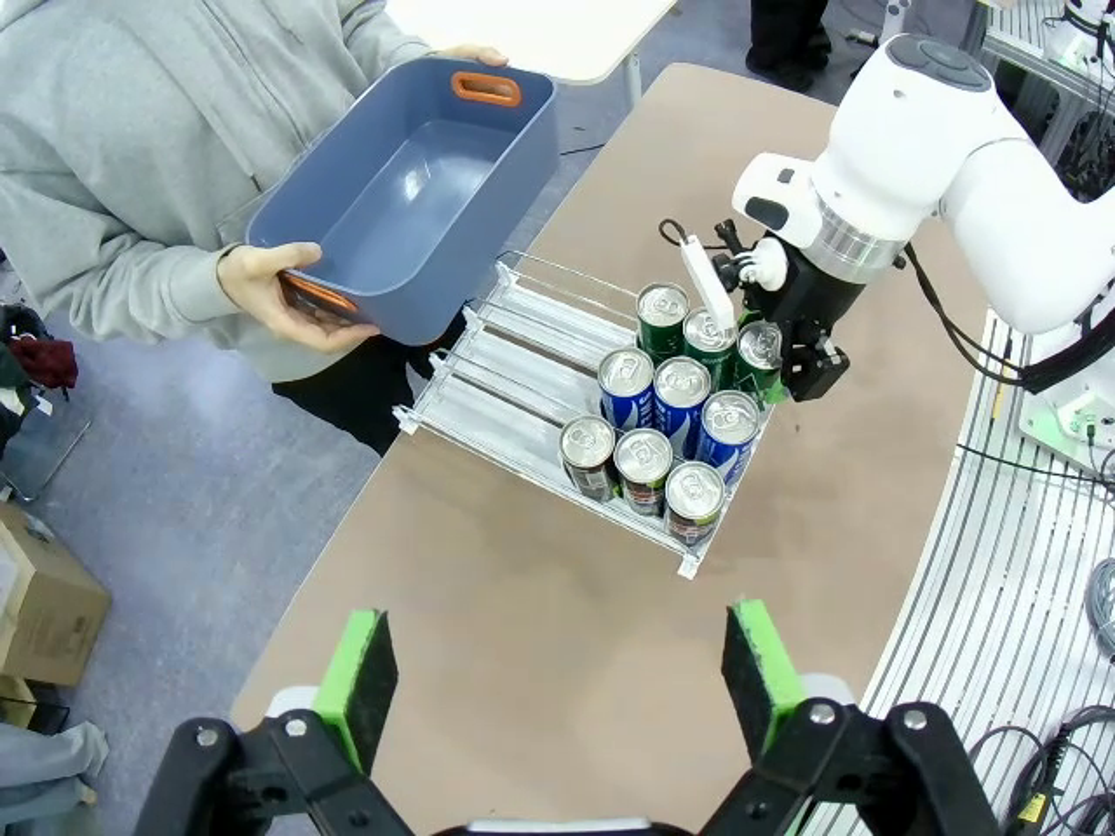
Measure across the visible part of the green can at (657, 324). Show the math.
Actual size ≈ 4.2 cm
Edge pixels: (638, 324), (682, 324)
Apparent size = 682 - 638 = 44 px
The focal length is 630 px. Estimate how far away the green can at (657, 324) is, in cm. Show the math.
Distance = focal length * actual size / apparent size = 630 * 4.2 / 44 = 60.1 cm
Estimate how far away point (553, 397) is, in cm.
71.5
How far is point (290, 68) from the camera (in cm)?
52.7
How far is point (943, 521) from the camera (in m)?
0.71
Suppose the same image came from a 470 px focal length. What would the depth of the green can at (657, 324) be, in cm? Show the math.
Distance = focal length * actual size / apparent size = 470 * 4.2 / 44 = 44.9 cm
